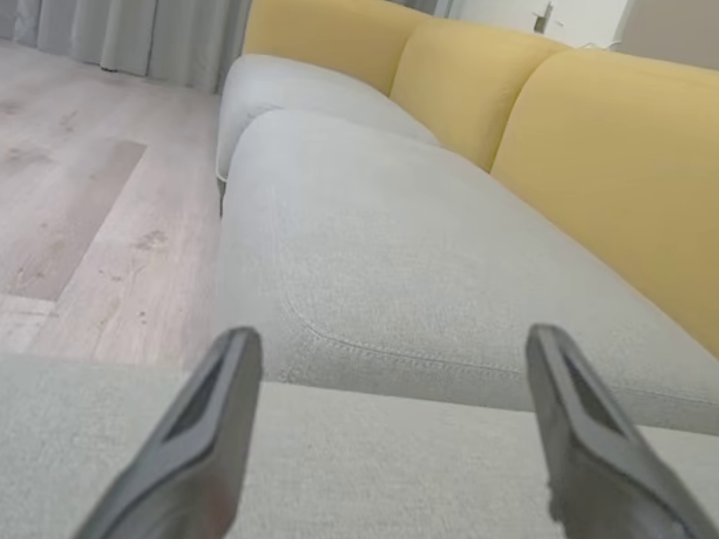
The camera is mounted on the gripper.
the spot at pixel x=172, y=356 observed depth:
109.3 cm
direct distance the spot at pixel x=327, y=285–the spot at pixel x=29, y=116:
192.6 cm
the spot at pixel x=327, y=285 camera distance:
64.9 cm
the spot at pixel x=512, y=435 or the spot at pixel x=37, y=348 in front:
the spot at pixel x=512, y=435
